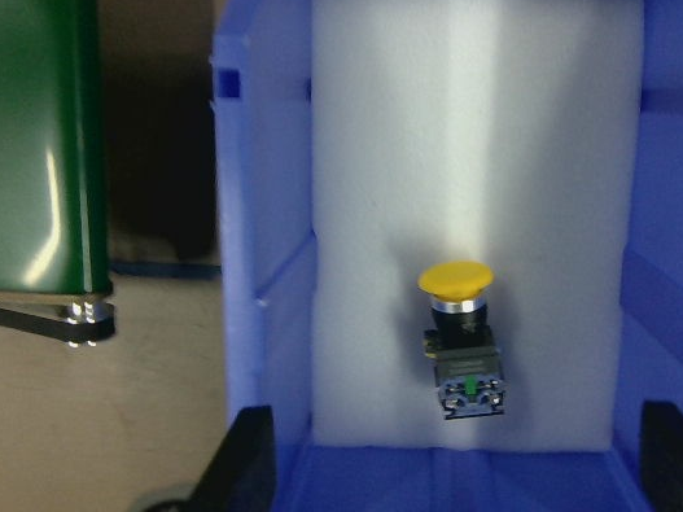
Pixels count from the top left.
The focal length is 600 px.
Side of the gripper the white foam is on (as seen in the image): right
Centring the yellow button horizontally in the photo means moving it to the left.
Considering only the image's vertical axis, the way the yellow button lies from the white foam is down.
